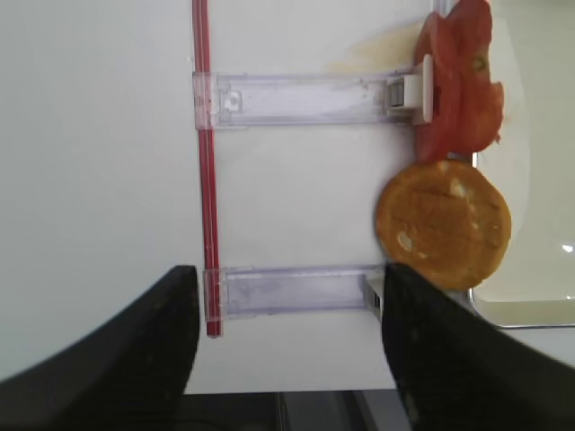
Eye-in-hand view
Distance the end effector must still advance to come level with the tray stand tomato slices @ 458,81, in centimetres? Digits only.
15.9

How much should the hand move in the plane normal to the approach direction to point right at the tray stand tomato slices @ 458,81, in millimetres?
right 99, up 38

